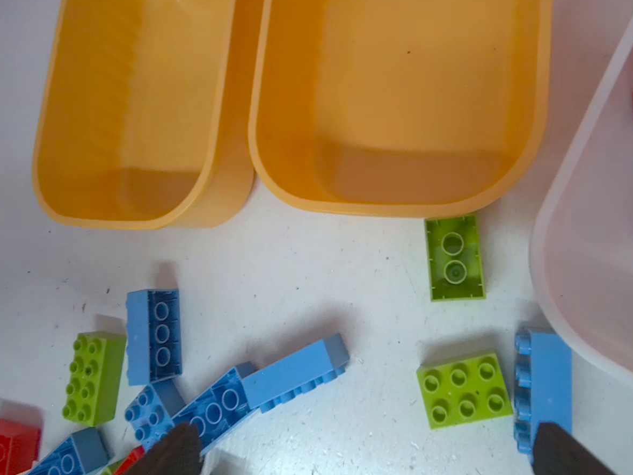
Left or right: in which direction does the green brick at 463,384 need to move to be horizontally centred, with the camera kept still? Left.
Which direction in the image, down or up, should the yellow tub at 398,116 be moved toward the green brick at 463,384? Down.
